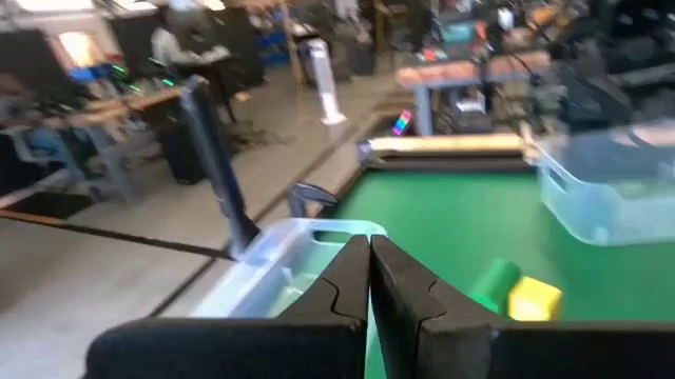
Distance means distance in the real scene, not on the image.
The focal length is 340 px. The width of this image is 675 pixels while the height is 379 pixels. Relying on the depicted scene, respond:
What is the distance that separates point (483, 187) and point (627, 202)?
19.8cm

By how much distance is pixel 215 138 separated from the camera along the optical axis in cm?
179.9

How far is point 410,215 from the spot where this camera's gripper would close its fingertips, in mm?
412

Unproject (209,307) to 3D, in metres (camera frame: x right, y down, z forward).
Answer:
(-0.119, 0.105, 0.311)

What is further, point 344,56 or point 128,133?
point 344,56

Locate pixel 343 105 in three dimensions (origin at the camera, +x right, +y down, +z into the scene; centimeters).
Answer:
(4.4, -116.0, 455.5)

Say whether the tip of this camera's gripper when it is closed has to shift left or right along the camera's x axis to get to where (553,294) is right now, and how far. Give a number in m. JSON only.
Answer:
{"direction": "right", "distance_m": 0.178}

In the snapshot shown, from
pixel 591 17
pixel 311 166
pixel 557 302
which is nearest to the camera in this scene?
pixel 557 302

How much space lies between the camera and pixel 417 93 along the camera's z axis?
1.619m

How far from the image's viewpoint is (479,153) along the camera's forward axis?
619 millimetres

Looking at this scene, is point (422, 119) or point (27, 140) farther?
point (27, 140)

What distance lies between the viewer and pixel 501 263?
347 millimetres

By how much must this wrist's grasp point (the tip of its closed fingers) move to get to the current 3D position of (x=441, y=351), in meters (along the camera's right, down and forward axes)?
(0.005, 0.005, -0.057)

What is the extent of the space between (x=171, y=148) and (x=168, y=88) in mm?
632

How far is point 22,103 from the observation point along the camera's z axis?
3.230 m

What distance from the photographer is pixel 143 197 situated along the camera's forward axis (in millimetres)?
3249

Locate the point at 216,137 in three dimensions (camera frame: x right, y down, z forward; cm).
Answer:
(-65.2, -29.3, 180.4)

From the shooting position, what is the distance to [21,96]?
3208 mm

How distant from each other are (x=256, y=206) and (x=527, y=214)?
90.55 inches

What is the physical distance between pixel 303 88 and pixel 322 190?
5.102m

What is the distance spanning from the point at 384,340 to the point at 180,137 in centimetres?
346.9

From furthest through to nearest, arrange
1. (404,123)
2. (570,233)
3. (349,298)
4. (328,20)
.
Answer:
(328,20) → (404,123) → (570,233) → (349,298)

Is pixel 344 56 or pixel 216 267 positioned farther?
pixel 344 56

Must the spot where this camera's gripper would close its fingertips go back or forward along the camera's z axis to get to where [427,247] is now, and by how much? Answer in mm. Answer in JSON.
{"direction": "forward", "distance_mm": 326}

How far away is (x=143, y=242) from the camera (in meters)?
2.439

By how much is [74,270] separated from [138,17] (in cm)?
258.8

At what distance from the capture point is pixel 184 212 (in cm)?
278.1
